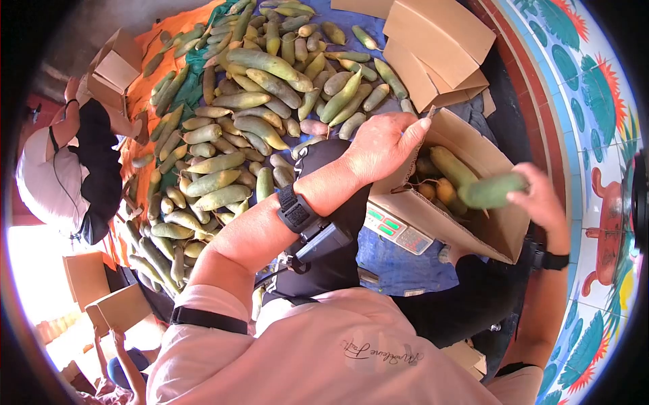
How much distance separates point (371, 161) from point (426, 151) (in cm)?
33.9

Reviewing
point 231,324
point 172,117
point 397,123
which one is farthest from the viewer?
point 172,117

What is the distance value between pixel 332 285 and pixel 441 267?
2.160 feet

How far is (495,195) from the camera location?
282 millimetres

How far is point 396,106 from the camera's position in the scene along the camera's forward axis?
0.773m

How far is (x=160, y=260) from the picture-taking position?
579 millimetres

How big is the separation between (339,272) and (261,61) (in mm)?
650

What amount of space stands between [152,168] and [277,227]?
3.006 ft

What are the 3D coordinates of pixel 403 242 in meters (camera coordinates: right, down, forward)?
(0.275, 0.152, 0.735)

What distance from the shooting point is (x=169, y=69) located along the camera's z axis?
27.45 inches

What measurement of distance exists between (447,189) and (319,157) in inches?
14.42

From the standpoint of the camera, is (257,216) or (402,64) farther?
(402,64)

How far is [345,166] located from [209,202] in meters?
0.575

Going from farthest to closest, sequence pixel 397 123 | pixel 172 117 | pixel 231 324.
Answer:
pixel 172 117, pixel 397 123, pixel 231 324

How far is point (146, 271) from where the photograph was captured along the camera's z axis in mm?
574

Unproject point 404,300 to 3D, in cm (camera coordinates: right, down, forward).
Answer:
(35.6, 47.7, 87.7)

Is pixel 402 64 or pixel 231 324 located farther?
pixel 402 64

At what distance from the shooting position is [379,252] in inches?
29.76

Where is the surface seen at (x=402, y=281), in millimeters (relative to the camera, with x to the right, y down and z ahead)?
(292, 321, 764)

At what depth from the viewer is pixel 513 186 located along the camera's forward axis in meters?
0.251

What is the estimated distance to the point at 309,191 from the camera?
23.4 centimetres

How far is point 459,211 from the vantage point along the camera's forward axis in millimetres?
506

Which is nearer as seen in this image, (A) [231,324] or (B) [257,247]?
(A) [231,324]
